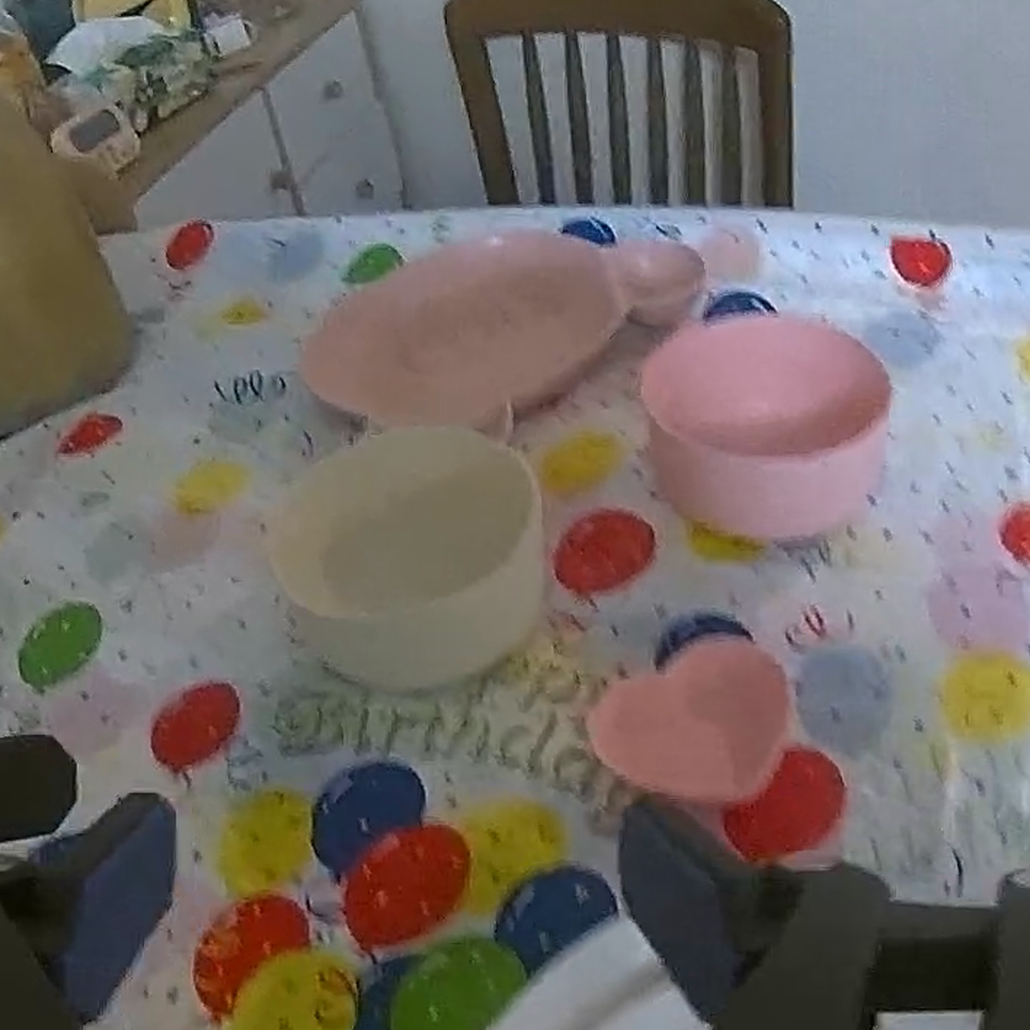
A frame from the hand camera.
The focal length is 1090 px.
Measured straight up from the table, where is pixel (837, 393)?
approximately 0.033 m

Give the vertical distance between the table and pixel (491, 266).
approximately 0.016 m

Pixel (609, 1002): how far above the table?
approximately 0.027 m

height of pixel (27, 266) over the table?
approximately 0.093 m

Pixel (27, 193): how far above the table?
approximately 0.133 m

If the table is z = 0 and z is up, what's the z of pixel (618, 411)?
approximately 0.000 m

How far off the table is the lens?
approximately 0.339 m

